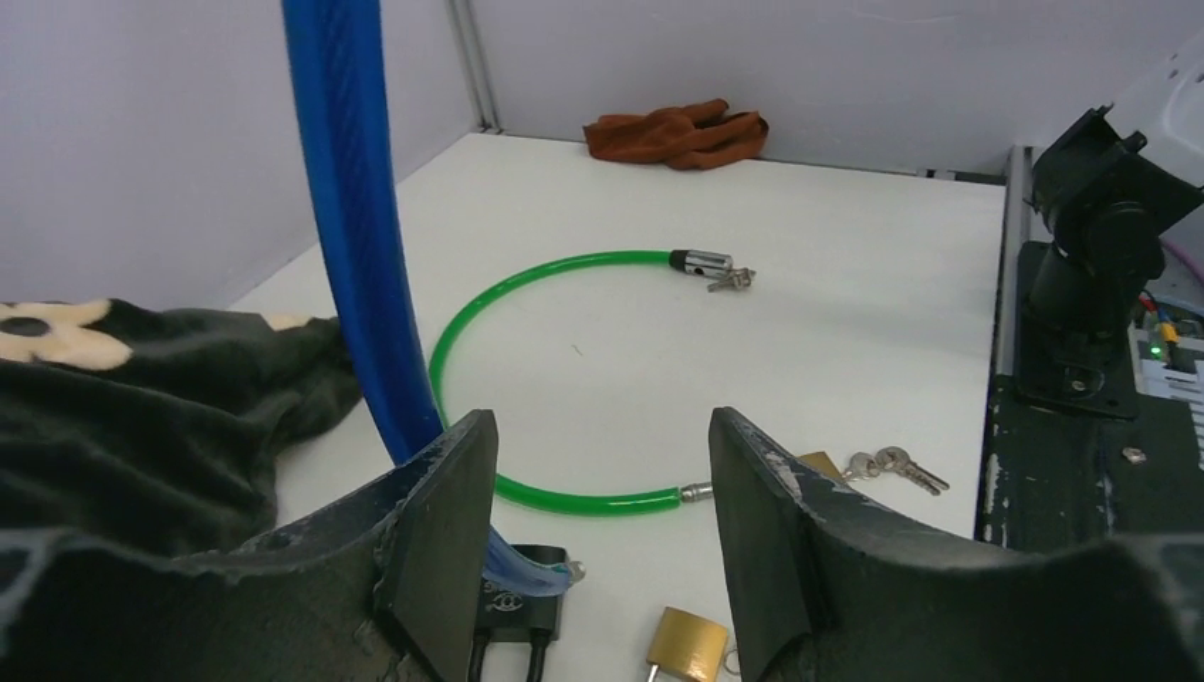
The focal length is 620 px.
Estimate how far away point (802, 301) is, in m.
0.53
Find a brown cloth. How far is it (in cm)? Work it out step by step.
Location: (696, 135)
Endpoints: (590, 152), (768, 126)
Size in the image = √((768 − 590)² + (152 − 126)²) = 180 px
Physical size ≈ 22.7 cm
Depth = focal length × physical size ÷ size in the image = 620 × 22.7 ÷ 180 = 78.2 cm
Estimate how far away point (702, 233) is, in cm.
63.2
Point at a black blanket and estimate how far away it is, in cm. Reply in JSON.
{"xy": [156, 401], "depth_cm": 34.5}
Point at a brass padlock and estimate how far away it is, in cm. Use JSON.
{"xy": [687, 647], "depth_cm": 32.2}
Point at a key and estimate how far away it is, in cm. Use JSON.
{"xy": [896, 462], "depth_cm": 39.9}
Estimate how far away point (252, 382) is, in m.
0.42
